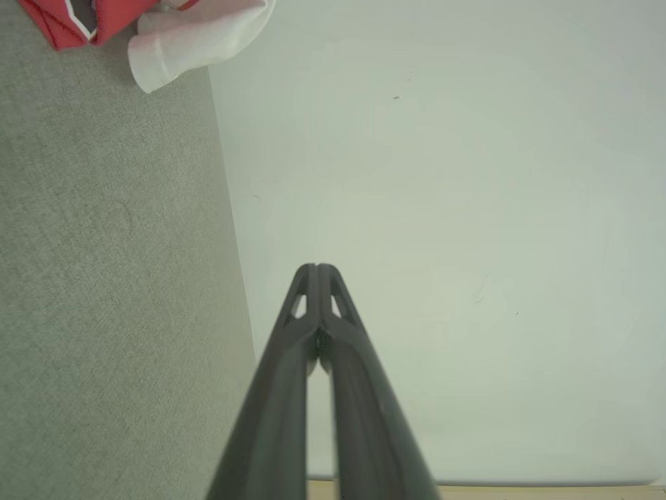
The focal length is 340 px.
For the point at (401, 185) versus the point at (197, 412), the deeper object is the point at (401, 185).
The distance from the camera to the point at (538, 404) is 0.864 metres.
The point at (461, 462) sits 0.981 metres from the camera.
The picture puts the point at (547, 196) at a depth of 0.631 metres.
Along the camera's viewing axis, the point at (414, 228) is 0.668 metres out.
